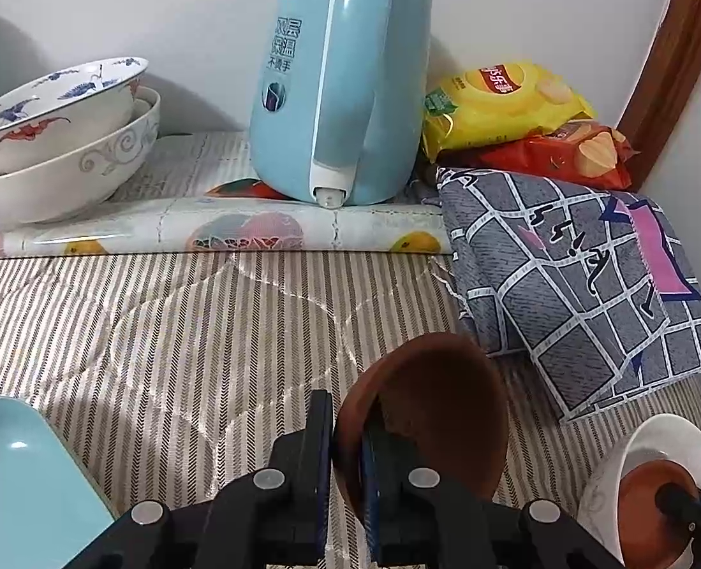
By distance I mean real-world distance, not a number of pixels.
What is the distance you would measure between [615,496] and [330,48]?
0.267m

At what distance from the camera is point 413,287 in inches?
10.98

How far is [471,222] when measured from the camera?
9.67 inches

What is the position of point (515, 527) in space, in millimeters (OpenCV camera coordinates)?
(32, 47, 60)

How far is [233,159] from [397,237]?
0.617 feet

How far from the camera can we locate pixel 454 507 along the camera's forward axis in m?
0.064

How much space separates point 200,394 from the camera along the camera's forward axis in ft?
0.670

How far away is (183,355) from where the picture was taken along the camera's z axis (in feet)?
0.710

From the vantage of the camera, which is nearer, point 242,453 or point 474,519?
point 474,519

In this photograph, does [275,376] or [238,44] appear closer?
[275,376]

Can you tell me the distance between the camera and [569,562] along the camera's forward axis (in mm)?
49

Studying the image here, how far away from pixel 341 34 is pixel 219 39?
226 mm

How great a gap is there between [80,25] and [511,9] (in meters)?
0.455

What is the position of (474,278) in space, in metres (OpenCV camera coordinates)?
(0.082, -0.004, 0.250)

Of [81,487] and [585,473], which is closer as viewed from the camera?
[81,487]

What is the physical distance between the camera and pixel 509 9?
1.068 feet

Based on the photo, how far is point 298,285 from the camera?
26.4 centimetres

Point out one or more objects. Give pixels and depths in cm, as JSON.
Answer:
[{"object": "blue kettle", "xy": [341, 77], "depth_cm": 18.5}, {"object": "brown bowl", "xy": [432, 420], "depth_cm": 13.9}, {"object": "folded checked cloth", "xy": [578, 274], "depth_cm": 25.6}]
